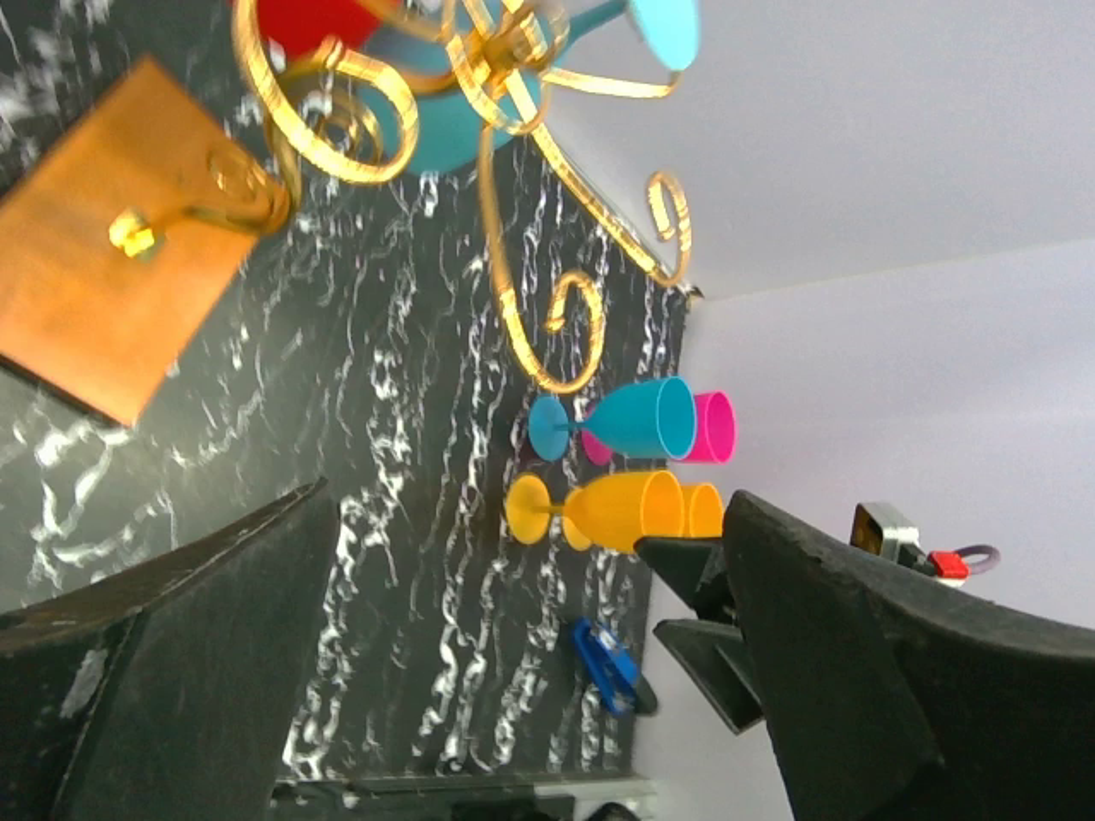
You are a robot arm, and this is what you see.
- If you covered the half of the photo that doesn't show the magenta cup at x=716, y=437, which half would stay visible, right or left?
= right
- Would the test x < width / 2 evaluate to true for the magenta cup?
= no
